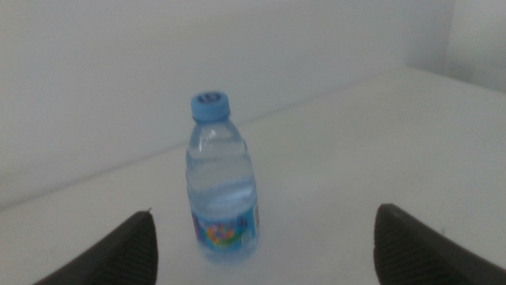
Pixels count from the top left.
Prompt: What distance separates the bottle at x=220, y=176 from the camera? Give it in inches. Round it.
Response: 12 inches

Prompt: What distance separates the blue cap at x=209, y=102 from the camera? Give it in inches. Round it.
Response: 11 inches

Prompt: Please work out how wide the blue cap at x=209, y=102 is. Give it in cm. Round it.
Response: 3 centimeters

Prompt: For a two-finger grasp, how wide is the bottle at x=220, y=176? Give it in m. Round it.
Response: 0.06 meters

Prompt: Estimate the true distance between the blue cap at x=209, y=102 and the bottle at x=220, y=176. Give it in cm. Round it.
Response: 7 centimeters

